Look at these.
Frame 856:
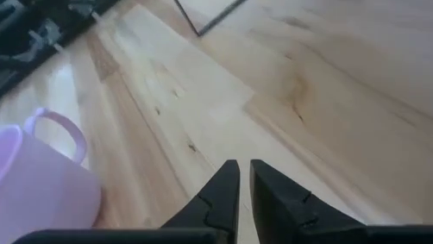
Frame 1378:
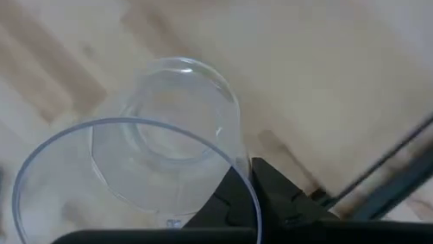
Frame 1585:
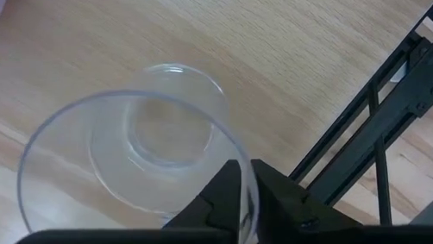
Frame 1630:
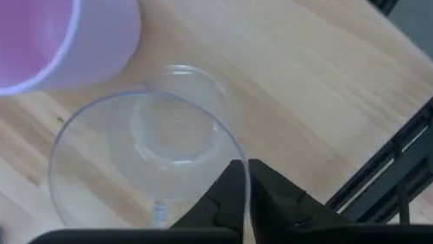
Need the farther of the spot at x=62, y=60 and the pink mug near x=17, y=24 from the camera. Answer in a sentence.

Out of the spot at x=62, y=60 and the pink mug near x=17, y=24, the one further from the camera is the pink mug near x=17, y=24.

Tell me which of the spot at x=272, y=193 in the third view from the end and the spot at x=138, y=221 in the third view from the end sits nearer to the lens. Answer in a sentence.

From the camera's viewpoint, the closer of the spot at x=272, y=193 in the third view from the end and the spot at x=138, y=221 in the third view from the end is the spot at x=272, y=193 in the third view from the end.

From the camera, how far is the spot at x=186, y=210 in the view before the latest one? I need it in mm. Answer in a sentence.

Relative to the camera, the spot at x=186, y=210 in the view before the latest one sits at a depth of 64 millimeters.

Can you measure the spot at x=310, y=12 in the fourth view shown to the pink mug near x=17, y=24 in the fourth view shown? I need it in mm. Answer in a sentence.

The segment joining the spot at x=310, y=12 in the fourth view shown and the pink mug near x=17, y=24 in the fourth view shown has a length of 186 millimeters.

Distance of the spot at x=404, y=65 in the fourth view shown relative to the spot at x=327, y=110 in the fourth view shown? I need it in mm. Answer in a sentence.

The spot at x=404, y=65 in the fourth view shown lies at a distance from the spot at x=327, y=110 in the fourth view shown of about 58 millimeters.

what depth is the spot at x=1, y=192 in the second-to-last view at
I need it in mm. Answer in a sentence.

The depth at the spot at x=1, y=192 in the second-to-last view is 341 millimeters.

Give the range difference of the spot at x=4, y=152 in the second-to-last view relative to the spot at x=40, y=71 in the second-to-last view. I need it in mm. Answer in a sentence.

Compared with the spot at x=40, y=71 in the second-to-last view, the spot at x=4, y=152 in the second-to-last view is farther from the lens by 172 millimeters.

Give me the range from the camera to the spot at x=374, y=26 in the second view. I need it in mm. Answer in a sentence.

The depth at the spot at x=374, y=26 in the second view is 328 millimeters.

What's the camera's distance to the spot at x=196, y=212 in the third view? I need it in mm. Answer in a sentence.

The depth of the spot at x=196, y=212 in the third view is 64 millimeters.

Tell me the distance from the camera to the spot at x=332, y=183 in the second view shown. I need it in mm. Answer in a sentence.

Measured from the camera, the spot at x=332, y=183 in the second view shown is 360 millimeters away.

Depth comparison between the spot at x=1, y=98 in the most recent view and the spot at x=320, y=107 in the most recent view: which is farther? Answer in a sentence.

Comparing the spot at x=1, y=98 in the most recent view with the spot at x=320, y=107 in the most recent view, the object at greater depth is the spot at x=1, y=98 in the most recent view.

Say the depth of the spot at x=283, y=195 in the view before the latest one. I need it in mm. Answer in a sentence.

Relative to the camera, the spot at x=283, y=195 in the view before the latest one sits at a depth of 74 millimeters.

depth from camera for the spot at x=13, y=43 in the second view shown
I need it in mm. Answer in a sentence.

The depth of the spot at x=13, y=43 in the second view shown is 332 millimeters.

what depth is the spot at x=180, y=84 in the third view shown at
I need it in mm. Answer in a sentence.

From the lens, the spot at x=180, y=84 in the third view shown is about 155 millimeters away.

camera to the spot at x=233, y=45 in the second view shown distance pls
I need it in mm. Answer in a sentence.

The spot at x=233, y=45 in the second view shown has a depth from the camera of 333 millimeters.

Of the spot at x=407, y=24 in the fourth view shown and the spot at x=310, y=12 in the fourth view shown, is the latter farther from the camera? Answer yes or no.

no

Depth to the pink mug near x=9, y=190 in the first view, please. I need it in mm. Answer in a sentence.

Relative to the camera, the pink mug near x=9, y=190 in the first view sits at a depth of 180 millimeters.

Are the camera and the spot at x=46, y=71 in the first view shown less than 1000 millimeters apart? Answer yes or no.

yes

